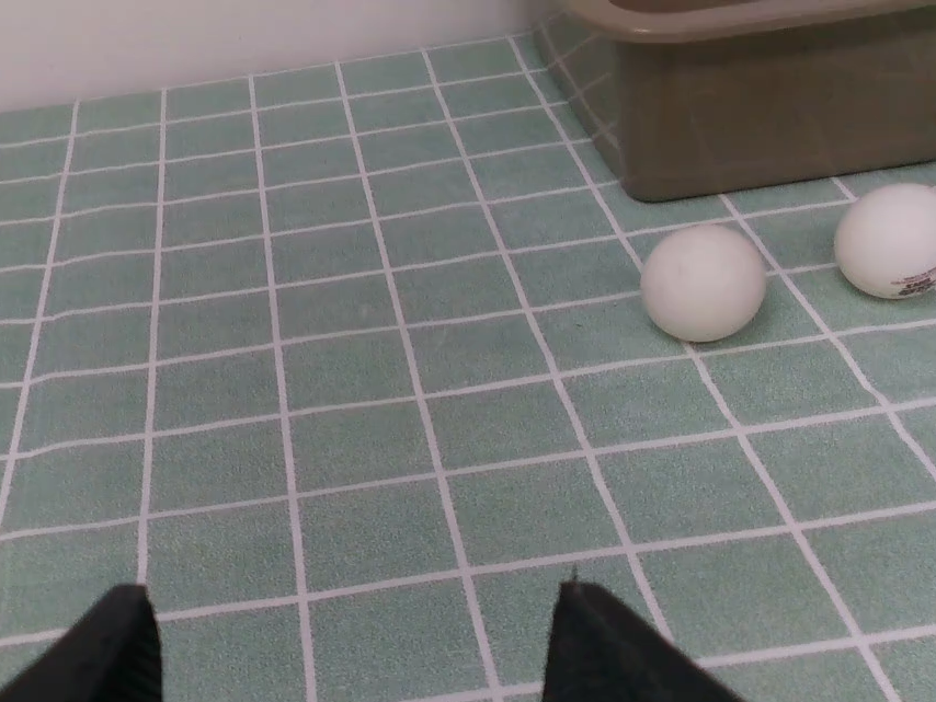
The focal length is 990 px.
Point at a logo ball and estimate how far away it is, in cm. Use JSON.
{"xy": [899, 241], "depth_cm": 34.0}
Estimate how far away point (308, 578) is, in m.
0.294
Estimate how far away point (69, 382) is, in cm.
37.0
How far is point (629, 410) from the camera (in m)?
0.334
